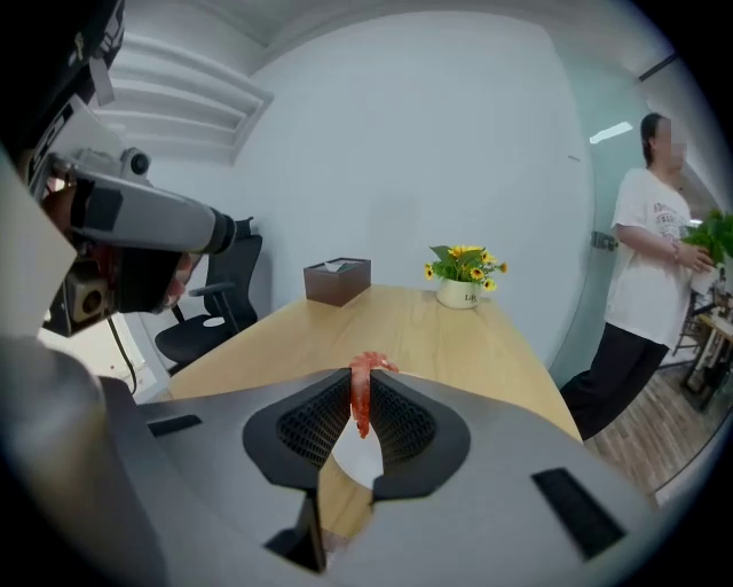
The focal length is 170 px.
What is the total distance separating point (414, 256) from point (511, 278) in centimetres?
51.5

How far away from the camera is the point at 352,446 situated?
0.145 m

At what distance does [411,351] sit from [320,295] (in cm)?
29.6

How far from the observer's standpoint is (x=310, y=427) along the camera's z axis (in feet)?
0.215

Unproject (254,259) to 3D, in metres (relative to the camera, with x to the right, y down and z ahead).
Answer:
(-0.736, -0.197, 1.035)

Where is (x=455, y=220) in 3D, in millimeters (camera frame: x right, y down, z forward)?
(432, -326, 737)

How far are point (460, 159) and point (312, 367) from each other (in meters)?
0.977

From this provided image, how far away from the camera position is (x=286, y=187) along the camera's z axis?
0.988 meters

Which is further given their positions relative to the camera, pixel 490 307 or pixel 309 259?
pixel 309 259

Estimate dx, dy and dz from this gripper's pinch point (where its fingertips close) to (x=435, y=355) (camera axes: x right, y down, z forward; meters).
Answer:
(0.132, 0.065, 0.174)

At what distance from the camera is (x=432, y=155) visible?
670 millimetres

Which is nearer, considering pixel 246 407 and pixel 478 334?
pixel 246 407

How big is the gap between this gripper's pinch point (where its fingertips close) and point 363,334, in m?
0.245

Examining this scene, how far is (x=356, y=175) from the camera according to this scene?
0.826 metres

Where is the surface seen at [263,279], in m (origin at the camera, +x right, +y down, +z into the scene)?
(-0.850, -0.083, 1.336)

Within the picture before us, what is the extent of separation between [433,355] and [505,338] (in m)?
0.188

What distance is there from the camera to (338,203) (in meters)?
0.913

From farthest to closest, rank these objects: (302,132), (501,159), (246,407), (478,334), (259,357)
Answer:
(302,132), (501,159), (478,334), (259,357), (246,407)

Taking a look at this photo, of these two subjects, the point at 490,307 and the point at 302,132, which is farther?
the point at 302,132

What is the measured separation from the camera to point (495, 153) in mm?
558

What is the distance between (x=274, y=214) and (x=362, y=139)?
76.7 centimetres

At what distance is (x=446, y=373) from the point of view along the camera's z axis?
24.0 cm

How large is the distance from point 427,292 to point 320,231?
29.83 inches

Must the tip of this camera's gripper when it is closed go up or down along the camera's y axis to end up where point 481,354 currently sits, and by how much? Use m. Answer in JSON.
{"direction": "down", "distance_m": 0.068}

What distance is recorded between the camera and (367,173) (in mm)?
804

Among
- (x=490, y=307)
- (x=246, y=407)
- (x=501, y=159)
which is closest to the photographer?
(x=246, y=407)

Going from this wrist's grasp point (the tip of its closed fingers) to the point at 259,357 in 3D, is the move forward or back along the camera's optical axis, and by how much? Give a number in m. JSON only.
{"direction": "forward", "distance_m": 0.163}
